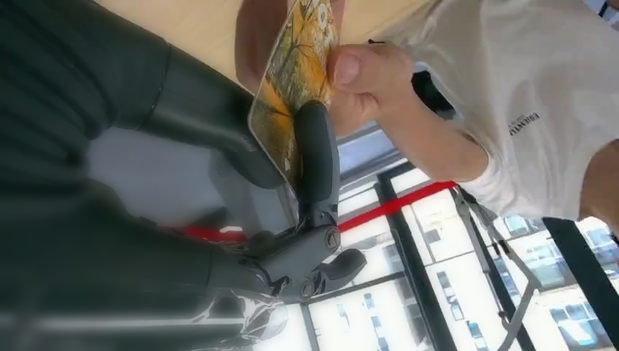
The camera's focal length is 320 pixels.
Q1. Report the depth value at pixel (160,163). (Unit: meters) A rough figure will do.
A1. Around 2.2 m

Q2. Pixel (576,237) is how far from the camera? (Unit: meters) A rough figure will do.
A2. Around 2.4 m

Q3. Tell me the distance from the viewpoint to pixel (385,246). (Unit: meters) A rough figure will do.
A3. Around 3.6 m

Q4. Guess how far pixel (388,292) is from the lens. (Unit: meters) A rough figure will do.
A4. Around 3.5 m

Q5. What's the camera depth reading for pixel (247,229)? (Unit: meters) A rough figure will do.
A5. Around 1.3 m

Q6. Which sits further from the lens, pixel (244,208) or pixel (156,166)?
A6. Pixel (156,166)

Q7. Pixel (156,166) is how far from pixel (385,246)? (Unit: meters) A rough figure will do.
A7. Around 2.6 m

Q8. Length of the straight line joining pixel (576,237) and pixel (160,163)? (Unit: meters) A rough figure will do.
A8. Around 3.2 m

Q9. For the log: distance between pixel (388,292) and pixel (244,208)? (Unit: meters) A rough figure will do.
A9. Around 2.7 m

